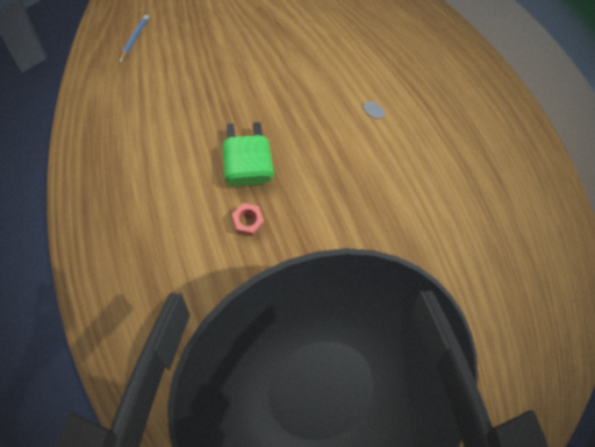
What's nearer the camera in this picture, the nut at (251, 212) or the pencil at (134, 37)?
the nut
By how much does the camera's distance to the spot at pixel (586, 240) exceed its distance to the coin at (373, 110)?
8.1 cm
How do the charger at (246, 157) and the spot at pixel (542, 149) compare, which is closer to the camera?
the charger at (246, 157)
